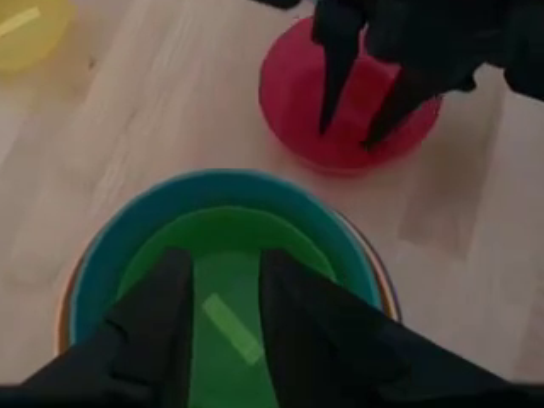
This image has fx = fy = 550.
Comparing how far the pink-red bowl seen at (303, 99) and the spot at pixel (317, 398) are from the camera, the farther is the pink-red bowl seen at (303, 99).
The pink-red bowl seen at (303, 99) lies at a distance from the spot at pixel (240, 135) of about 5.3 centimeters.
The straight-line distance between the spot at pixel (317, 398) and the spot at pixel (17, 271) is 37.3 centimeters.
From the lens, the spot at pixel (240, 135) is about 41.8 centimeters away.
